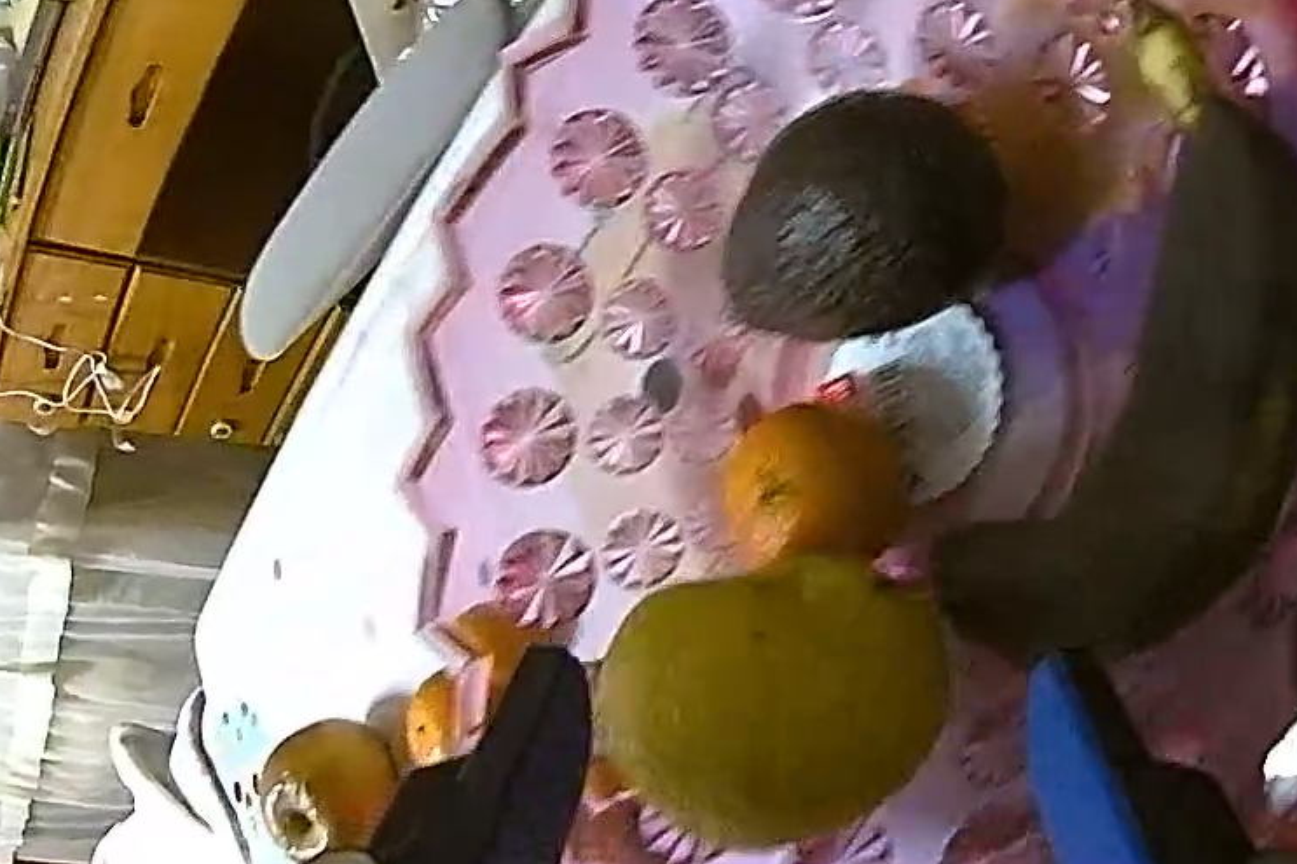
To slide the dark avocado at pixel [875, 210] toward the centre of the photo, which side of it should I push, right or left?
Right.
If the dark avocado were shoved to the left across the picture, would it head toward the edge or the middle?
The middle.
